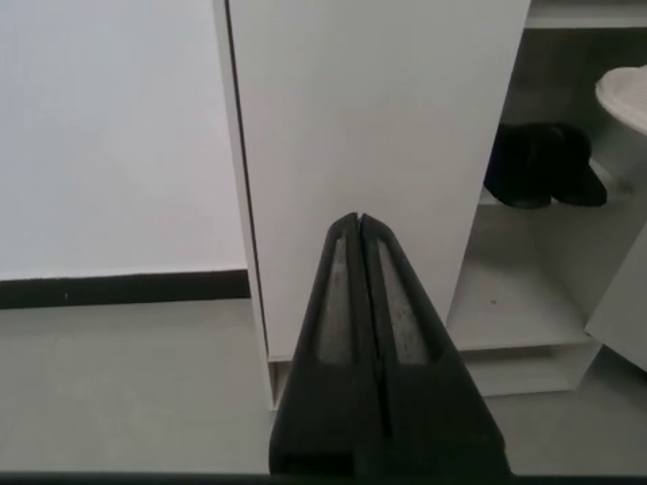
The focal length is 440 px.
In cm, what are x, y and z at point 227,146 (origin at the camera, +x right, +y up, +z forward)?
(-14.8, 14.8, 67.6)

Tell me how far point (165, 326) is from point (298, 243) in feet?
1.52

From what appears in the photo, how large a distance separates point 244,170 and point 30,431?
585 millimetres

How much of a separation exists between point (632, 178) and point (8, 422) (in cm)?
96.3

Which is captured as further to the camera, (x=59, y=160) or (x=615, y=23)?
(x=59, y=160)

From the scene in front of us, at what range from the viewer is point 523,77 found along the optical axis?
655 millimetres

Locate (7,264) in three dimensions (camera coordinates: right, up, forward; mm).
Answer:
(-566, -40, 779)

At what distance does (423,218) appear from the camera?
1.526 feet

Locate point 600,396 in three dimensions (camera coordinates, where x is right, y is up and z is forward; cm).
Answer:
(46.1, -25.7, 72.3)

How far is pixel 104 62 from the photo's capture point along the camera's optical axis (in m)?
0.59

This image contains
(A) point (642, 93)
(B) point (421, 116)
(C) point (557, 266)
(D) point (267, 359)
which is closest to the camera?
(A) point (642, 93)

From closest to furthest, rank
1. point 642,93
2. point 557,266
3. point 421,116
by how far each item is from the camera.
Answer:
point 642,93 < point 421,116 < point 557,266

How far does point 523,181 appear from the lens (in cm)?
55.0

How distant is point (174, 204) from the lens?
0.73 meters

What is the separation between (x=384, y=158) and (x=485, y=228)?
1.491 ft

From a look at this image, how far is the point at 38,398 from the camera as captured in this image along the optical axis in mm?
706

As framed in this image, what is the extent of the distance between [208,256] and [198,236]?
0.154 ft

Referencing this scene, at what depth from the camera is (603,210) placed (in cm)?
60.8

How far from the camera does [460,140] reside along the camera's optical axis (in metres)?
0.41

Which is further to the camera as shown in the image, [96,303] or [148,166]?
[96,303]

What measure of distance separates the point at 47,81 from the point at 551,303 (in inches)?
31.74

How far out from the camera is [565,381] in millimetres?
721

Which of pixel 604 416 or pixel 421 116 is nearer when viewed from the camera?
pixel 421 116
